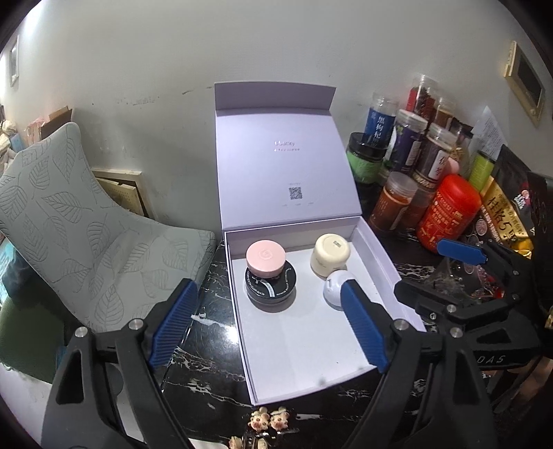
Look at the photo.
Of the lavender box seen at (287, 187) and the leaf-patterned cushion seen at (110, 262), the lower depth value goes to the lavender box.
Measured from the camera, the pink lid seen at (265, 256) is 0.267 m away.
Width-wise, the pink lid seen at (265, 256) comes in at 0.049 m.
